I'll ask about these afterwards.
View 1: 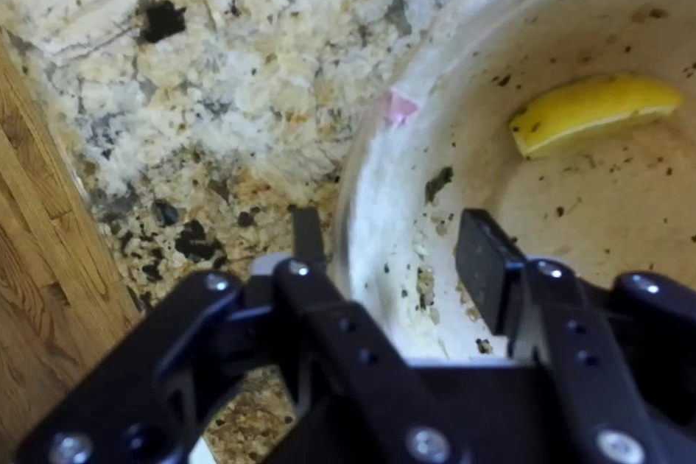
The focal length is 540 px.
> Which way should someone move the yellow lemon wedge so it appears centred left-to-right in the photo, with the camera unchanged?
left
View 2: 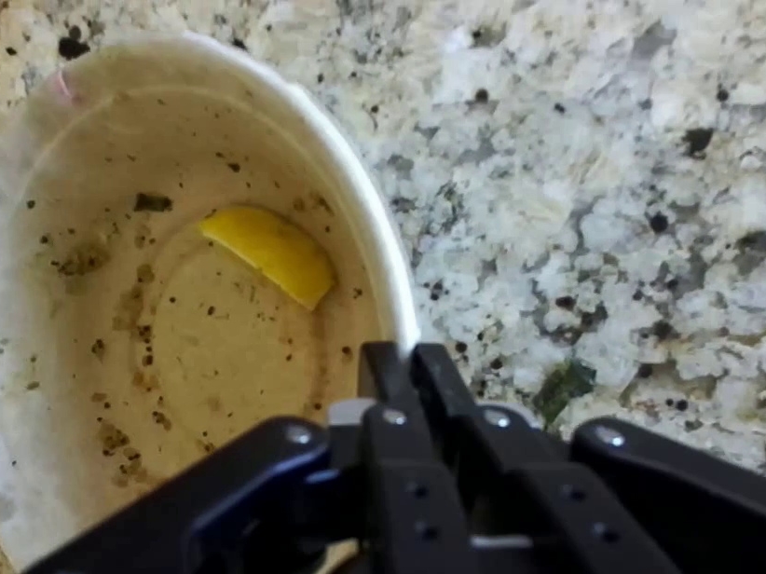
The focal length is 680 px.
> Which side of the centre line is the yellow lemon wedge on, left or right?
left
